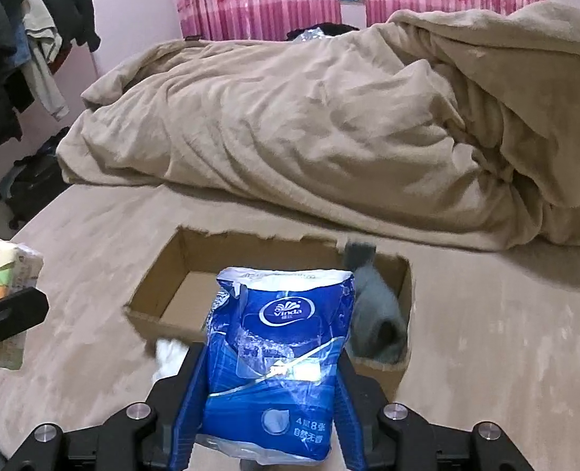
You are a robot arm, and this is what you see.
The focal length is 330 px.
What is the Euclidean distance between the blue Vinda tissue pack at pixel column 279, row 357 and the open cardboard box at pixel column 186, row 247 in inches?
11.3 in
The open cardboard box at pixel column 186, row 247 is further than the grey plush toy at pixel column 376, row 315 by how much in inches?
4.7 in
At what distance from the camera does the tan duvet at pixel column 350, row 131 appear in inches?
15.5 in
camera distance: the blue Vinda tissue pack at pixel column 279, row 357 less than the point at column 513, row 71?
yep
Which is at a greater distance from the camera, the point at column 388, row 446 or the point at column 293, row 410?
the point at column 293, row 410
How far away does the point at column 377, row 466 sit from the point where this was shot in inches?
2.3 in
